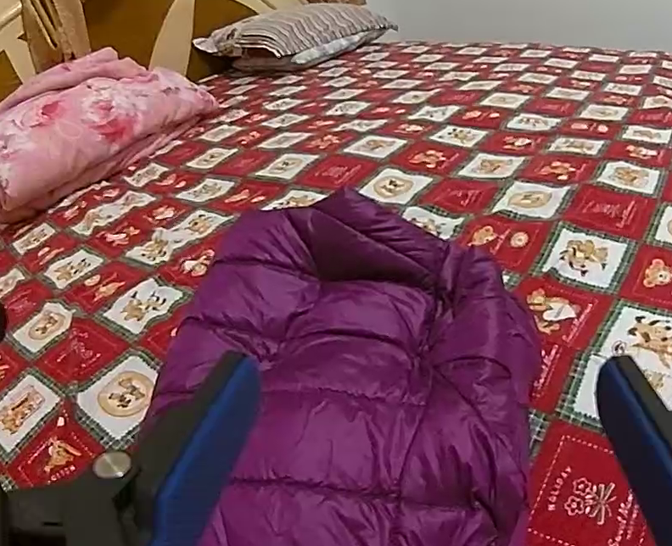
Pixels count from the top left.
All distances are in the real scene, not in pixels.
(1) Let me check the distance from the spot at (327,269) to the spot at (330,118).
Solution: Just about 26.3 inches.
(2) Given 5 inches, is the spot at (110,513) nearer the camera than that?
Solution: Yep
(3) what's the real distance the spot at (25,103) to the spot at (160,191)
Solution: My estimate is 19.2 inches.
